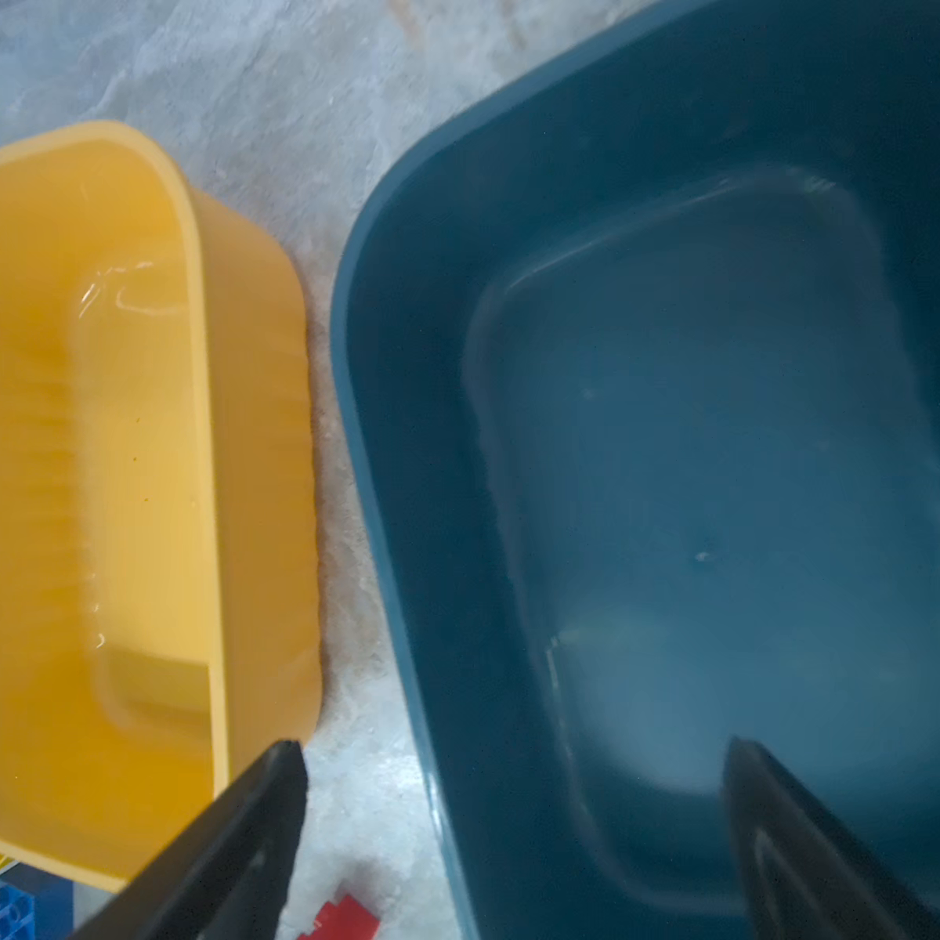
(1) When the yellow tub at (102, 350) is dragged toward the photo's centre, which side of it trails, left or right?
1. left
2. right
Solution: 1
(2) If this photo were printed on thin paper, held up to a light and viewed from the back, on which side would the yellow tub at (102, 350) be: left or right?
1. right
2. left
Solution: 1
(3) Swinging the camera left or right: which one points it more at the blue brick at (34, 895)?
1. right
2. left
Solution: 2
